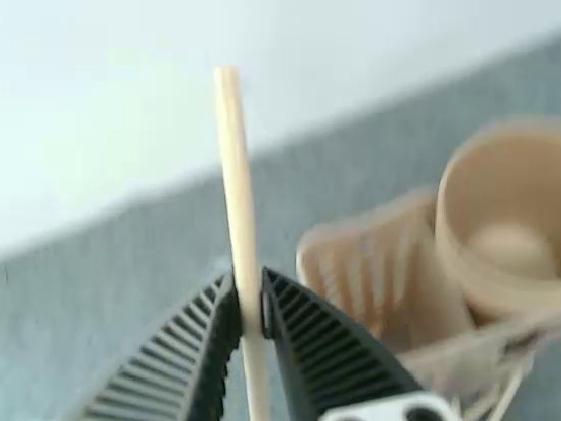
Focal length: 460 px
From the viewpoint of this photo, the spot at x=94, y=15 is 0.33 metres away.
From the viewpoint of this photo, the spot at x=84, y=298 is 0.45 metres away.
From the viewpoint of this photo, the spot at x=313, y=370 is 0.09 metres away.
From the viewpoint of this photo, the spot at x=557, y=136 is 0.21 metres away.
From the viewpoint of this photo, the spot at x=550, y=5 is 0.44 metres away.
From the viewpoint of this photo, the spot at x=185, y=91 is 0.41 metres away.
